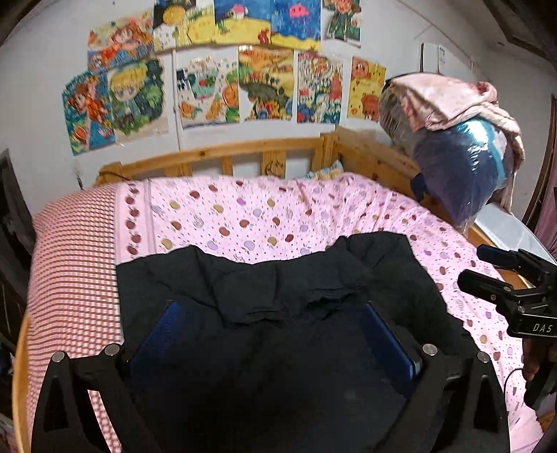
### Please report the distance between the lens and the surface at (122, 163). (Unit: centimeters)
roughly 82.7 centimeters

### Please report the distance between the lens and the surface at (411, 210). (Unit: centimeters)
roughly 51.6 centimeters

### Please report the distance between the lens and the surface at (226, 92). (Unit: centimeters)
roughly 83.5 centimeters

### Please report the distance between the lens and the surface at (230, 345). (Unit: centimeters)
roughly 22.5 centimeters

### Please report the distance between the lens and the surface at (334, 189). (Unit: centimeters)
roughly 57.5 centimeters

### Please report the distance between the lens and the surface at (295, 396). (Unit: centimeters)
roughly 16.5 centimeters

